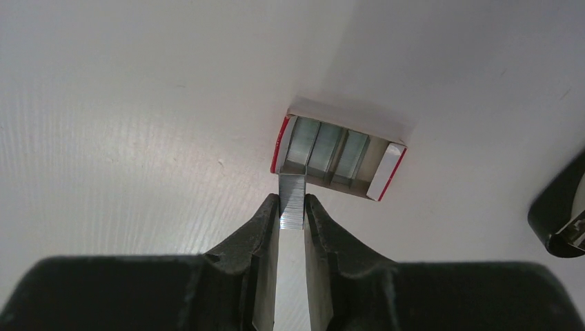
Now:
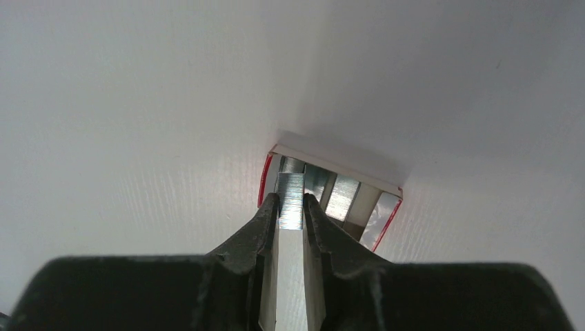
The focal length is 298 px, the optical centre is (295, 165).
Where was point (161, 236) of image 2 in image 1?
[121, 174]
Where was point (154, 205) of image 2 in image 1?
[127, 136]
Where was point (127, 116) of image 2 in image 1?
[128, 21]
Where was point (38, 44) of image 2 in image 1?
out of view
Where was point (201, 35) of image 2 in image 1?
out of view
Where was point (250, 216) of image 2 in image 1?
[249, 163]
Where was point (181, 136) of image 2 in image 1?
[198, 63]
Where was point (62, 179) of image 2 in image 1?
out of view
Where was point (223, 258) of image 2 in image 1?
on the gripper
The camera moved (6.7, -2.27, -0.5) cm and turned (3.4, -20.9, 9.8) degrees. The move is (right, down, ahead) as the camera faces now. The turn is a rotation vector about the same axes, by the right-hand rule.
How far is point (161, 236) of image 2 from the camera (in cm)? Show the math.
In image 1: (121, 174)
Lens distortion: small
Corrected for the turn = (121, 174) rotated by (-3.4, 20.9, -9.8) degrees = (250, 207)
Disparity in x = 250 - 161 = 89 px
Pixels from centre = 250 - 295 = -45 px
Depth = (focal length × move right - pixels from centre × move ahead) / disparity = (298 × 6.7 - (-45) × (-0.5)) / 89 = (1996.6 - 22.5) / 89 = 1974.1 / 89 = 22.2 cm
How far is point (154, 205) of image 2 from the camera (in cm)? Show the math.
In image 1: (127, 136)
Lens distortion: small
Corrected for the turn = (127, 136) rotated by (-3.4, 20.9, -9.8) degrees = (249, 173)
Disparity in x = 249 - 154 = 95 px
Pixels from centre = 249 - 295 = -46 px
Depth = (focal length × move right - pixels from centre × move ahead) / disparity = (298 × 6.7 - (-46) × (-0.5)) / 95 = (1996.6 - 23) / 95 = 1973.6 / 95 = 20.8 cm
